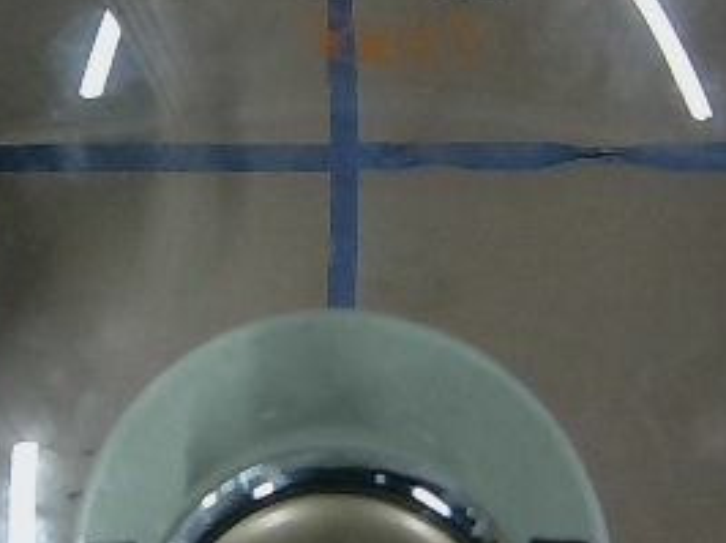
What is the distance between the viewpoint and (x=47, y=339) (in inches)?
17.26

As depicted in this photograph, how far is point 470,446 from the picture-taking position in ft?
0.55

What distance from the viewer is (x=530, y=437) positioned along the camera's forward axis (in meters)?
0.17

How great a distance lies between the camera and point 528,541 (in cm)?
16.9

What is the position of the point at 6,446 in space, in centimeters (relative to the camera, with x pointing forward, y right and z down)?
(42.8, -12.1, 5.9)

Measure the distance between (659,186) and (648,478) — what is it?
100mm

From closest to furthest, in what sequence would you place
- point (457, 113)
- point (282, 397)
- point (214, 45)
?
point (282, 397) → point (214, 45) → point (457, 113)

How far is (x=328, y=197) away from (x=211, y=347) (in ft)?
0.93

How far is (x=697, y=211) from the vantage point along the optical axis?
1.460 feet

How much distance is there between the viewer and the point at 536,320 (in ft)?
1.50

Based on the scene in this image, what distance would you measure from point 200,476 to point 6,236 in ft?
0.96

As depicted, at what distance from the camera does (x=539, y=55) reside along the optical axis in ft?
1.38

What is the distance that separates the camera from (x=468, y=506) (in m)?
0.15

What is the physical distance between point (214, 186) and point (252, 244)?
2.4 centimetres

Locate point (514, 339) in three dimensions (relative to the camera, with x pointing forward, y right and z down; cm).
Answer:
(45.7, 5.3, 2.3)

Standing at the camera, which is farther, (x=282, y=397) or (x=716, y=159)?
(x=716, y=159)

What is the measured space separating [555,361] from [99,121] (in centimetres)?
17.9

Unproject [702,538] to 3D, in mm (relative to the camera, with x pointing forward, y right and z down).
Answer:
(453, 114, 90)

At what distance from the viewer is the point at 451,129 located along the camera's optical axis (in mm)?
443

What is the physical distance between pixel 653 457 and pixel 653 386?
2.4 cm

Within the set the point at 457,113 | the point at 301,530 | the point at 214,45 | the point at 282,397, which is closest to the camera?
the point at 301,530

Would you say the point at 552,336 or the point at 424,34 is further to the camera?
the point at 552,336
